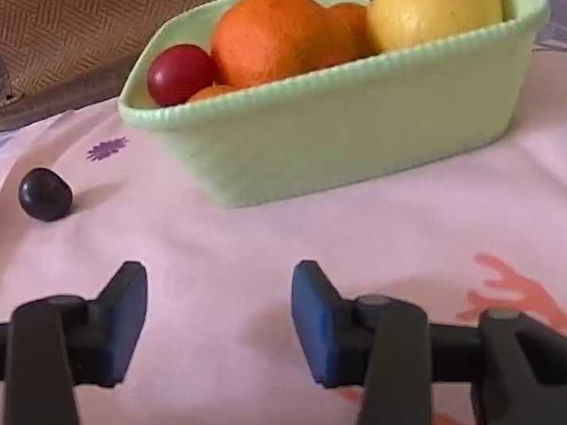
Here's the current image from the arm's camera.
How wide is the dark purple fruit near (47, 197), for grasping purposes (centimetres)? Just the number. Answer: 2.8
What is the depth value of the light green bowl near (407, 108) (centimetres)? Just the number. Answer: 20.1
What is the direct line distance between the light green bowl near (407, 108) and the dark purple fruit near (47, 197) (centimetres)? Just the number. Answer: 16.8
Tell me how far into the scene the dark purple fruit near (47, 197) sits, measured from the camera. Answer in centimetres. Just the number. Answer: 27.1
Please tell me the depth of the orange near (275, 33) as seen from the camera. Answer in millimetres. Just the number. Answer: 233
